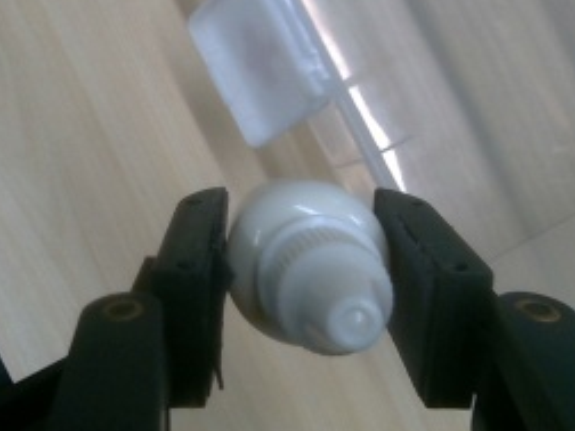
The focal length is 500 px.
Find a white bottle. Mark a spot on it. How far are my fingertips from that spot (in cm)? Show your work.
Where the fingertips would meet: pixel (291, 222), depth ≈ 11.2 cm
White bottle: pixel (311, 293), depth ≈ 7.4 cm
Ahead = object depth - fingertip depth = 7.4 - 11.2 = -3.8 cm
Right of the fingertips ≈ 0.0 cm
Down from the fingertips ≈ 0.8 cm
Straight-line distance = √(ahead² + right² + down²) = √((-3.8)² + 0.0² + 0.8²) = 3.9 cm
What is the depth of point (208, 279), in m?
0.08
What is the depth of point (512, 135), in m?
0.29
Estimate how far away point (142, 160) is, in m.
0.28
